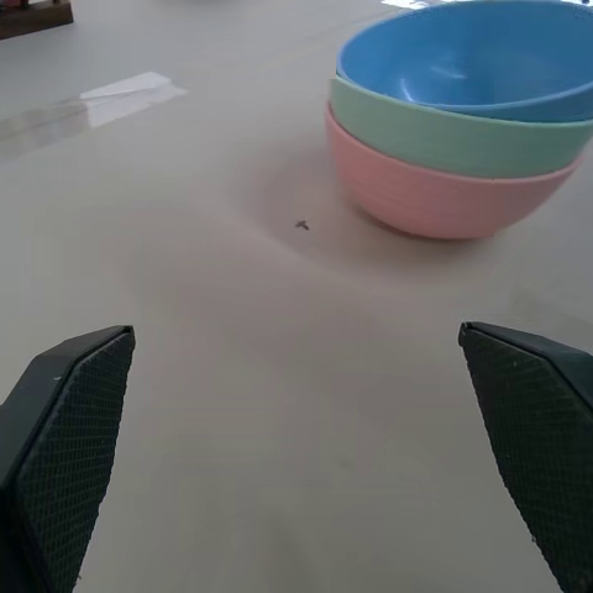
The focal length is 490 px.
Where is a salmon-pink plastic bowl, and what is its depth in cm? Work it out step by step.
Location: (436, 197)
Edges: (335, 161), (537, 206)
Apparent size = √((537 - 335)² + (206 - 161)²) = 207 px
Physical size ≈ 9.8 cm
Distance from the camera = focal length × physical size / apparent size = 490 × 9.8 / 207 = 23.2 cm
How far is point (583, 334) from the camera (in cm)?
21.6
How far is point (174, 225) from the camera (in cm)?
26.8
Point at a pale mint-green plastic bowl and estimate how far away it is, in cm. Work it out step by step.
Location: (455, 135)
Edges: (335, 116), (579, 152)
Apparent size = √((579 - 335)² + (152 - 116)²) = 247 px
Physical size ≈ 10.9 cm
Distance from the camera = focal length × physical size / apparent size = 490 × 10.9 / 247 = 21.6 cm
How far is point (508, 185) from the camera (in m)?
0.211
